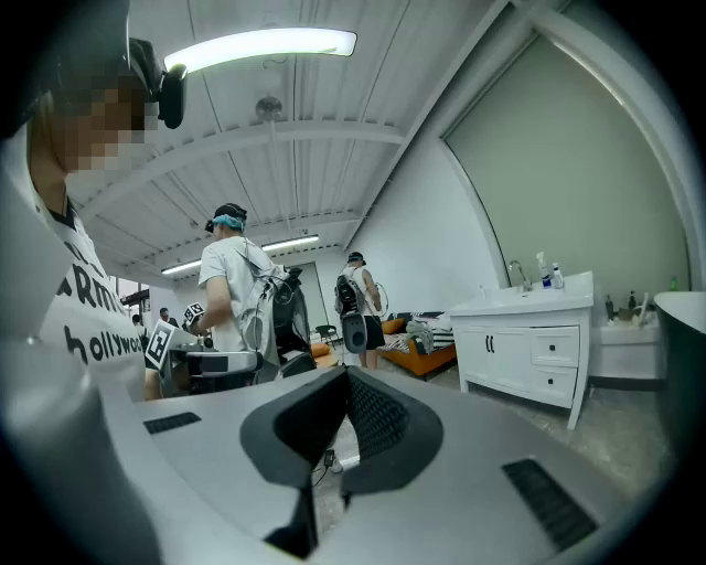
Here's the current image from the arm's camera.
Find the distance between pixel (241,152) and the camera. I need it in metres.
about 1.31 m

From the camera, how far is pixel (342,157)? I need it in metres.
about 1.83 m

Guess how far pixel (267,219) is from the lens. I need it in metres.
about 2.70 m

